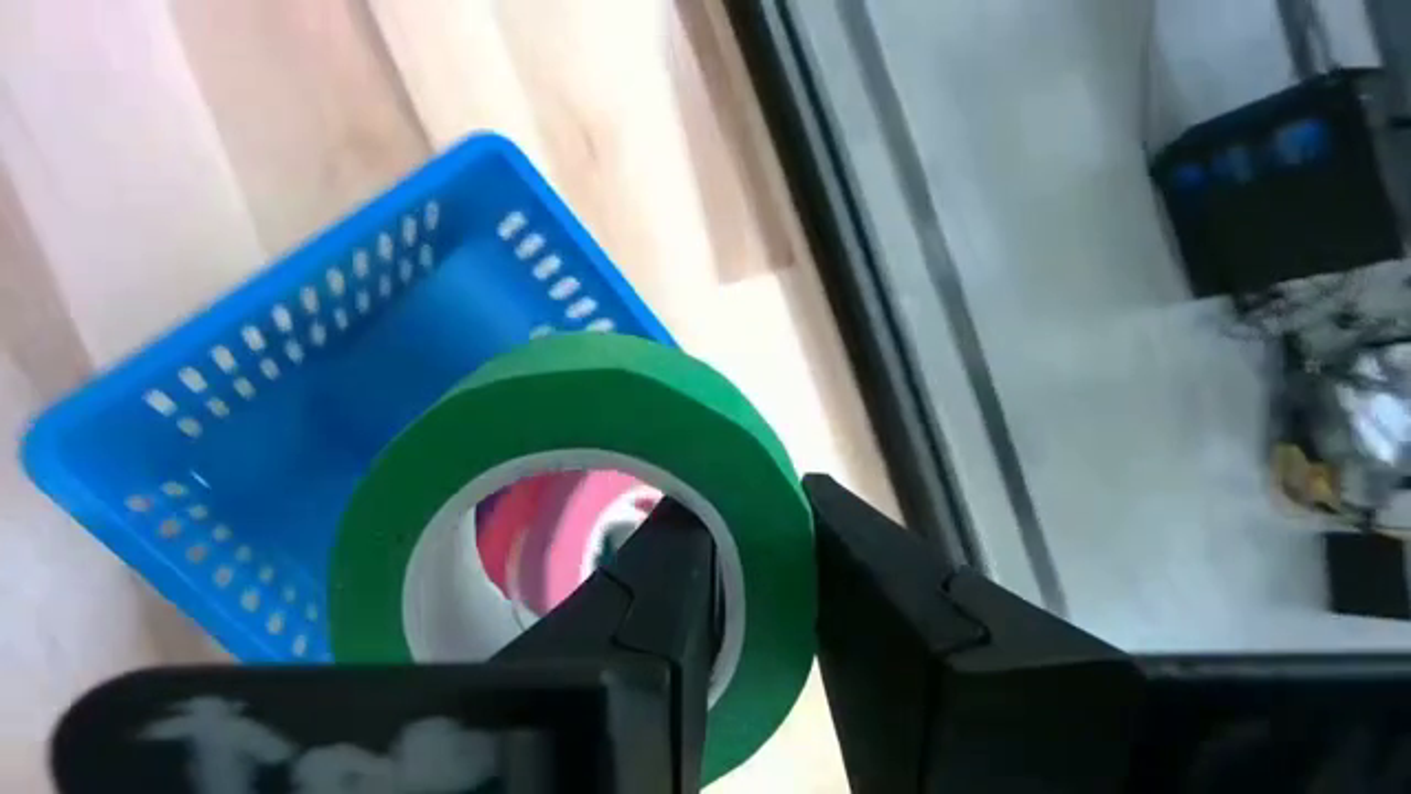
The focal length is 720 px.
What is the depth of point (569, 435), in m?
0.09
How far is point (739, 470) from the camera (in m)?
0.09
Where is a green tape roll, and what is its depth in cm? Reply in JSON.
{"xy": [589, 400], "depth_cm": 8.5}
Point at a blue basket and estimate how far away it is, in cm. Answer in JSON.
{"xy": [203, 453], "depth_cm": 17.4}
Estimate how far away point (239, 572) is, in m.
0.15
